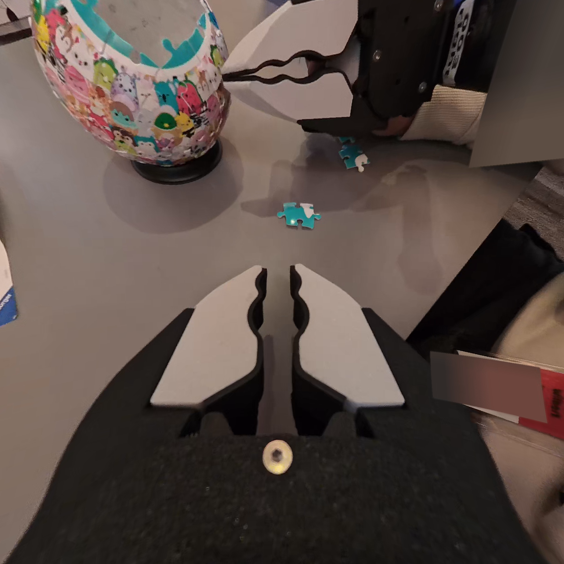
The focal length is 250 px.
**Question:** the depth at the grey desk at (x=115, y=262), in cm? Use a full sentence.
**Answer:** The grey desk at (x=115, y=262) sits 20.3 centimeters from the camera.

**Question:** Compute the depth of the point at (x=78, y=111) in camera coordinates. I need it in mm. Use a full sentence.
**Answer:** In camera coordinates, the point at (x=78, y=111) has a depth of 166 millimeters.

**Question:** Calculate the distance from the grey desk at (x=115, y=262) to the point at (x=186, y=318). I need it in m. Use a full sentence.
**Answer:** Going straight from the grey desk at (x=115, y=262) to the point at (x=186, y=318) covers 0.155 meters.

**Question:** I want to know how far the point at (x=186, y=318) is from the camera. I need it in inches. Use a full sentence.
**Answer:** From the lens, the point at (x=186, y=318) is about 3.5 inches away.

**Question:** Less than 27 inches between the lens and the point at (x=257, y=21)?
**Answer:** yes

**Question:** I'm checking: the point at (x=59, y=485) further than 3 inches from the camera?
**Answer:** no

